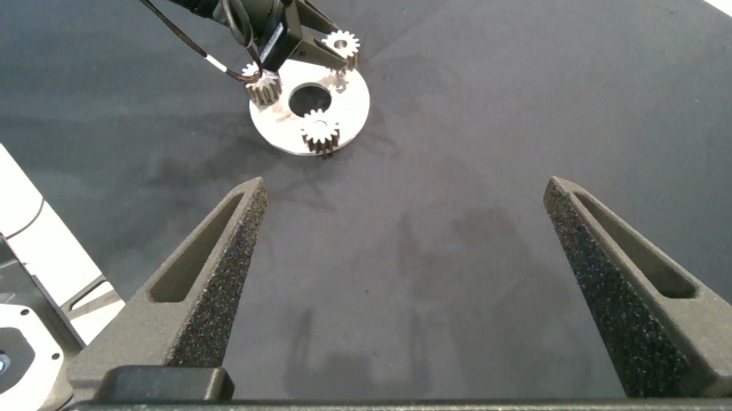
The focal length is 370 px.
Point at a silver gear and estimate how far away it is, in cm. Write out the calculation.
Pixel: (341, 40)
Opposite edges: (334, 32), (357, 60)
Size in pixels = sqrt((357 - 334)^2 + (60 - 32)^2) = 36 px
Real size: about 3.8 cm
Distance from the camera = focal length * real size / size in pixels = 370 * 3.8 / 36 = 39.1 cm
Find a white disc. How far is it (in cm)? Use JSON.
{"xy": [278, 123], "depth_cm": 41.7}
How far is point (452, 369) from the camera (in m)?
0.34
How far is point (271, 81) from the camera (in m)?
0.40
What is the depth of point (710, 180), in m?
0.42
